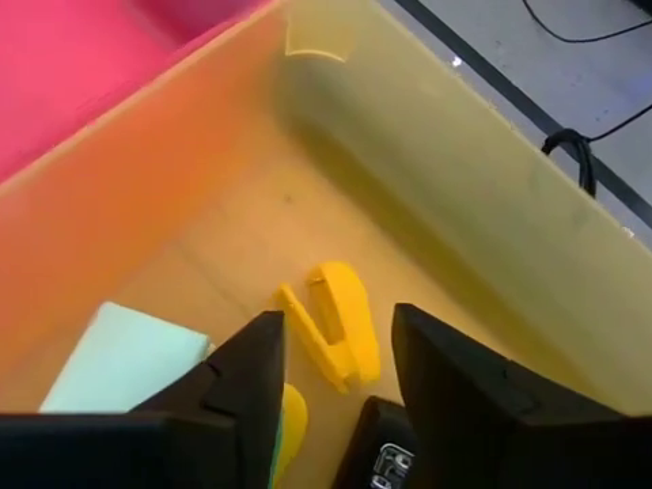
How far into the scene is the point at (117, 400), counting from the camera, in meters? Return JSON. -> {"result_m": 0.094}
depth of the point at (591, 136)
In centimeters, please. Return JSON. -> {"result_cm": 145.9}
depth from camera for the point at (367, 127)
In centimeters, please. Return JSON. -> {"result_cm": 14.7}
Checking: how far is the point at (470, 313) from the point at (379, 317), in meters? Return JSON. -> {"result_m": 0.035}
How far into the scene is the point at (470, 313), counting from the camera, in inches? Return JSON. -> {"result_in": 6.5}
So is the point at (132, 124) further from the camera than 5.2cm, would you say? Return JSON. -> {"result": true}
